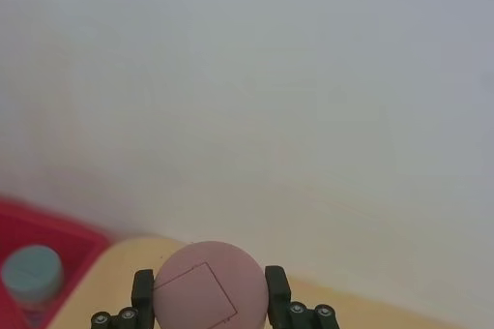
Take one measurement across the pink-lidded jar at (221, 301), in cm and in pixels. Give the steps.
Actual size ≈ 4.9 cm
Edges: (154, 301), (267, 301)
Size in the image = 267 − 154 = 113 px
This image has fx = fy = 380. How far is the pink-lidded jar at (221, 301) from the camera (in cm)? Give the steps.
Distance = focal length × actual size ÷ size in the image = 380 × 4.9 ÷ 113 = 16.5 cm
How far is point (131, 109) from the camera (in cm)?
29.7
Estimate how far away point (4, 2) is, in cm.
27.7
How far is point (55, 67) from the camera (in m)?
0.299
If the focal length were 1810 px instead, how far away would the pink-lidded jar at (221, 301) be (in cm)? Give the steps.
Distance = focal length × actual size ÷ size in the image = 1810 × 4.9 ÷ 113 = 78.5 cm
